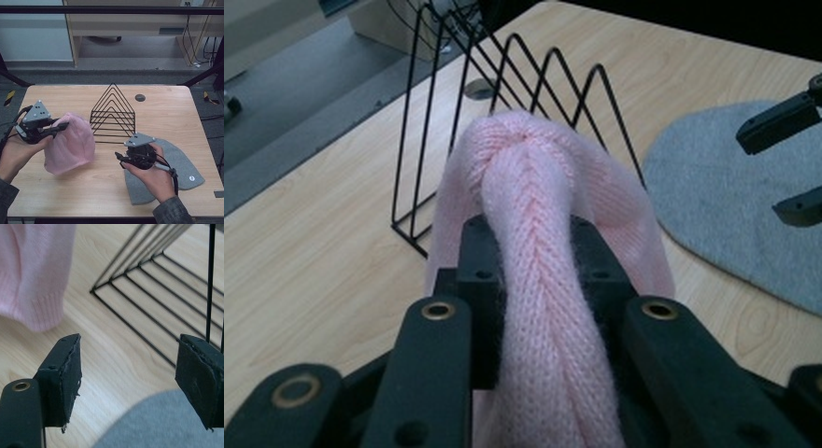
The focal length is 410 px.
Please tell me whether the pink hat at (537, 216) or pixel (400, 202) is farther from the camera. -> pixel (400, 202)
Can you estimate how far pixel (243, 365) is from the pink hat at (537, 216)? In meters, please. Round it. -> about 0.34 meters
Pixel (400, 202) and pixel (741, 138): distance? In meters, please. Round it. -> about 0.30 meters
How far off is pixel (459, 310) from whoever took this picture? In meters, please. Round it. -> about 0.07 meters
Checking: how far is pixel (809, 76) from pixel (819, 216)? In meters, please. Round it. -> about 0.36 meters
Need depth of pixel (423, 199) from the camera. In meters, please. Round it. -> about 0.41 meters
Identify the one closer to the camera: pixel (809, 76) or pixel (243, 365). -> pixel (243, 365)
